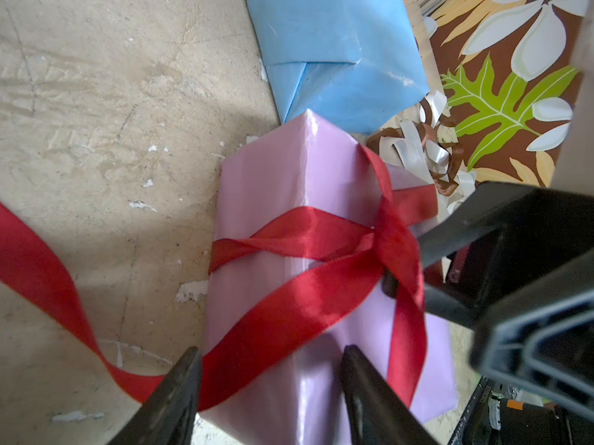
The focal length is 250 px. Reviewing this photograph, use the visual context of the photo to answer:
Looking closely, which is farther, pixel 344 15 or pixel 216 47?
pixel 216 47

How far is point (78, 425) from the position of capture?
9.4 cm

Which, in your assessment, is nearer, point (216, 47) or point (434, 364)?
point (434, 364)

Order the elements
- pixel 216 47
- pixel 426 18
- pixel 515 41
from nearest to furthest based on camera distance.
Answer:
pixel 216 47 → pixel 515 41 → pixel 426 18

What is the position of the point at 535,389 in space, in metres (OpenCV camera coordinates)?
(0.064, 0.042, 0.074)

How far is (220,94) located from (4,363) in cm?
17.1

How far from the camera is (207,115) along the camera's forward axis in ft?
0.536

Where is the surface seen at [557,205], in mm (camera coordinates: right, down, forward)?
(106, -6, 112)

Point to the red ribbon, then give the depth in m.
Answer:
[290, 308], 0.088 m

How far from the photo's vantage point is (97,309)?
0.105 metres

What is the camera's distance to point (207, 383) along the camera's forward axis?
0.331ft

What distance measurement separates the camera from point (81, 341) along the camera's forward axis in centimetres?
9.9

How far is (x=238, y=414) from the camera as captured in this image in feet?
0.320

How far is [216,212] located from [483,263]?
0.140 meters

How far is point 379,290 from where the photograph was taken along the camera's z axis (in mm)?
117

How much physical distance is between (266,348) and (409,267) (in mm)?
56

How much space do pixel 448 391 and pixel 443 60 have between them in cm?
75.9

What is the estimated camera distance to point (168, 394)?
2.63 inches
